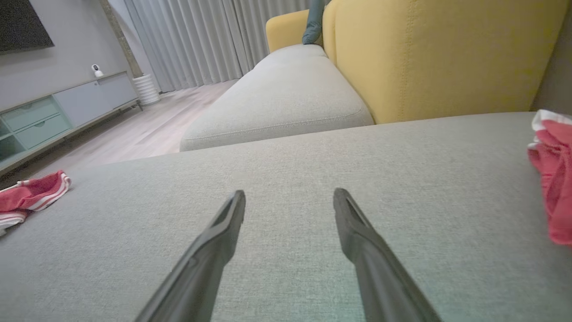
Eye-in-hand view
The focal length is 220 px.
Please identify which of the point at (x=500, y=298) and the point at (x=123, y=260) is nearest the camera.
1) the point at (x=123, y=260)
2) the point at (x=500, y=298)
-> 2) the point at (x=500, y=298)
Out of the point at (x=86, y=62) and the point at (x=307, y=298), which is closer in?
1) the point at (x=86, y=62)
2) the point at (x=307, y=298)
-> 2) the point at (x=307, y=298)
Where along the depth axis is the point at (x=284, y=61), counting from the camera?
1) 0.687m
2) 1.332m
-> 2) 1.332m
What is the true 3D distance from the point at (x=86, y=62) to the point at (x=284, y=61)?
1) 2.598m
2) 1.852m
3) 1.320m
4) 3.644m
-> 1) 2.598m
the depth at the point at (x=345, y=134)?
1) 0.054m
2) 0.192m
3) 0.361m
4) 0.102m
-> 3) 0.361m
Give the depth of the point at (x=442, y=46) relative to the camera.
1) 0.112m
2) 0.743m
3) 0.210m
4) 0.395m
-> 4) 0.395m
